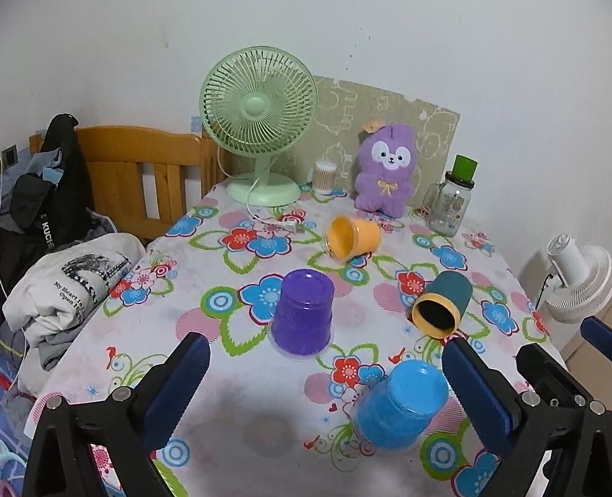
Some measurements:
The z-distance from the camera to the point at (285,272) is 0.419 m.
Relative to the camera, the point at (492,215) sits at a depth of 0.703 m.
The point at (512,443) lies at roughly 0.047 m from the camera.
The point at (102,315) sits 0.286 m from the camera.
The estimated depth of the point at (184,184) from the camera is 0.767 m.
